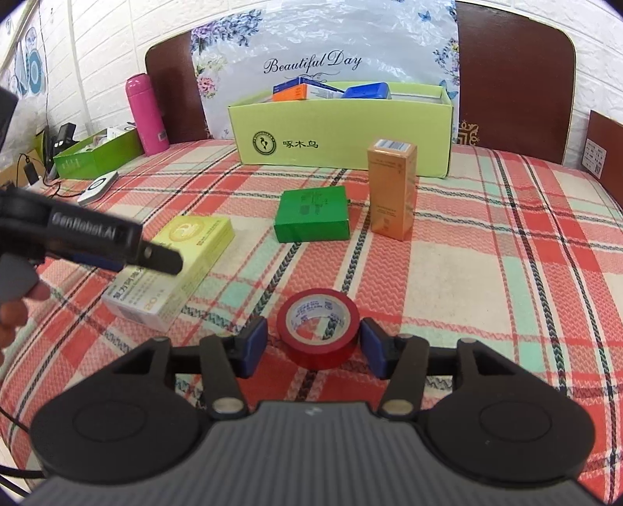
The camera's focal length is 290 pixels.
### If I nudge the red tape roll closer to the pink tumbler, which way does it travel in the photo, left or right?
Left.

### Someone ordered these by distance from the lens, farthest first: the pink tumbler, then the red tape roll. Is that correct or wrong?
Correct.

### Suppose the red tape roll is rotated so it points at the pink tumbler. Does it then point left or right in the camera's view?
Left.

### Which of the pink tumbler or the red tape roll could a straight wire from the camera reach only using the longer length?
The pink tumbler.

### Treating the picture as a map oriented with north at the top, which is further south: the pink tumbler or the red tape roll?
The red tape roll.

